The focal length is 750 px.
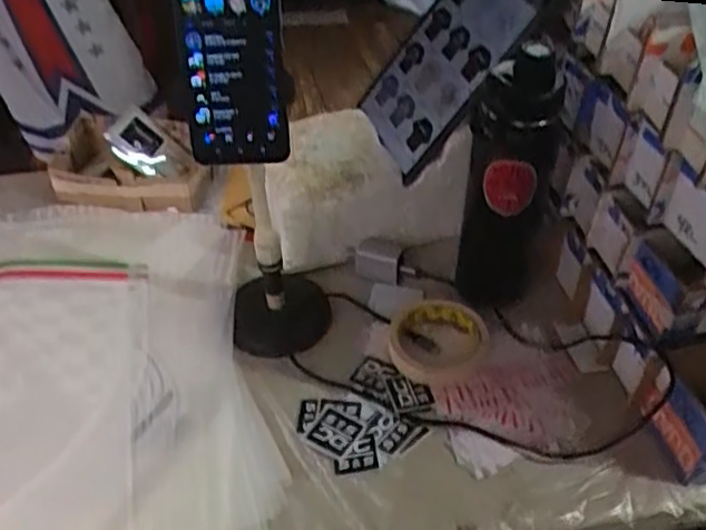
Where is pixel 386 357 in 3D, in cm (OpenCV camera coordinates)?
(3.3, 9.2, 74.0)

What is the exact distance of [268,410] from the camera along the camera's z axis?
2.248 feet

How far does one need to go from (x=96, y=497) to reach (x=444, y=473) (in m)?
0.290

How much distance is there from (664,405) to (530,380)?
0.135m

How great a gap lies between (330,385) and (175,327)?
0.611 feet

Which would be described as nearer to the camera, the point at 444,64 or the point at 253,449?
the point at 253,449

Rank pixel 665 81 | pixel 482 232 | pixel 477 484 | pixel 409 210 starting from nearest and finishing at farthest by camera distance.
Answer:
pixel 665 81 < pixel 477 484 < pixel 482 232 < pixel 409 210

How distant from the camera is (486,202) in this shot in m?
0.699

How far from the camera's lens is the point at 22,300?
2.677ft

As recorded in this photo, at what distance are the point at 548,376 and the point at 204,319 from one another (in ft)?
1.163

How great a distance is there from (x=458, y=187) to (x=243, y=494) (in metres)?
0.408

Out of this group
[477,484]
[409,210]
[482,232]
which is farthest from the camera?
[409,210]

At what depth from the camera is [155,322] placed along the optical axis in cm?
80.3

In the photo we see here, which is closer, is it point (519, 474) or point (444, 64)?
point (519, 474)

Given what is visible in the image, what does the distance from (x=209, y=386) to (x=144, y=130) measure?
0.396 metres

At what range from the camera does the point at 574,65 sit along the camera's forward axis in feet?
2.224

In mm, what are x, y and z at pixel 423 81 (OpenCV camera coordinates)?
(76, -196, 804)

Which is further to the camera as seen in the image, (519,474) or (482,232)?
(482,232)

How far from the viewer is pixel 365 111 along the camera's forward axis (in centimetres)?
88.2

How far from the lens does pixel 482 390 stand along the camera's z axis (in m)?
0.714

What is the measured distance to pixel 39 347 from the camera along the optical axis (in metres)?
0.749

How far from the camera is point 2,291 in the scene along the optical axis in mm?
818

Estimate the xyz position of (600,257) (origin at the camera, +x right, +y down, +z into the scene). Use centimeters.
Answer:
(24.1, -0.7, 72.9)
